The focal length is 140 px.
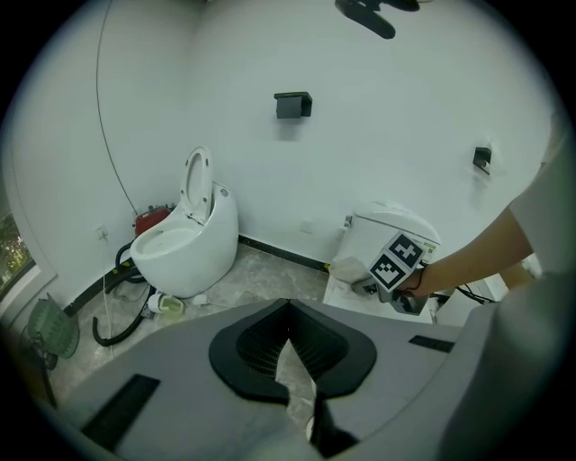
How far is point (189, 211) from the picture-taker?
0.749m

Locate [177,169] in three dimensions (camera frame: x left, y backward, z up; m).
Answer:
(1.055, -1.027, 0.570)

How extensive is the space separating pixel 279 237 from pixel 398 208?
79.7 cm

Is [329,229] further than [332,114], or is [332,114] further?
[329,229]

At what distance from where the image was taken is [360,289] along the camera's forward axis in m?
0.300

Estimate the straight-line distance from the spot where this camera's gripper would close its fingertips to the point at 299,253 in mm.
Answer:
945

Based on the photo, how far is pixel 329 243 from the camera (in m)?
0.912

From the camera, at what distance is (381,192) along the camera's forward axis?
658 mm

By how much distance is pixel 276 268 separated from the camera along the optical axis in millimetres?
1027

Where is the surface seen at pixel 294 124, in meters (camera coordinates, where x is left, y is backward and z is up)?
(-0.039, -0.670, 0.604)

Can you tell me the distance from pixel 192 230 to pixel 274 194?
0.586m

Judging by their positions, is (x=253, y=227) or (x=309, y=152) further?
(x=253, y=227)

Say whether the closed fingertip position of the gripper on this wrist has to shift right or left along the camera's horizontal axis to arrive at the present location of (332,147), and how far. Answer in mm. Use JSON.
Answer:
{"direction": "right", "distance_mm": 235}

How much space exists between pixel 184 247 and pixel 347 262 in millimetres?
677

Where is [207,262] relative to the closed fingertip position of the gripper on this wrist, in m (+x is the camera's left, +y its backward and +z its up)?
(0.462, -0.579, -0.135)

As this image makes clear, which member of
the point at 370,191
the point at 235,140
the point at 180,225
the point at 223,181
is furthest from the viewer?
the point at 223,181

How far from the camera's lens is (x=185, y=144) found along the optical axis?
40.05 inches

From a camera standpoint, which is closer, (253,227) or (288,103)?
(288,103)

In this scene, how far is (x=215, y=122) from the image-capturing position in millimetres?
819

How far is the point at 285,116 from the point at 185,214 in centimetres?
84.3

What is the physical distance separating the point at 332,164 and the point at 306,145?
0.608 ft

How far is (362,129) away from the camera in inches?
21.97

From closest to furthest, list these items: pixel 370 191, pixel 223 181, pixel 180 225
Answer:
pixel 370 191 → pixel 180 225 → pixel 223 181

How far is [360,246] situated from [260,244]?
0.847 metres

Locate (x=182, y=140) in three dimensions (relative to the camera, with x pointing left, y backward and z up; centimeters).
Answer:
(102.9, -98.1, 86.1)

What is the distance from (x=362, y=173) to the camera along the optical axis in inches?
25.89

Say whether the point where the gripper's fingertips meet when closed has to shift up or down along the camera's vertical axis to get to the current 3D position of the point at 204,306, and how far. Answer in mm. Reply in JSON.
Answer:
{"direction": "down", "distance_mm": 415}
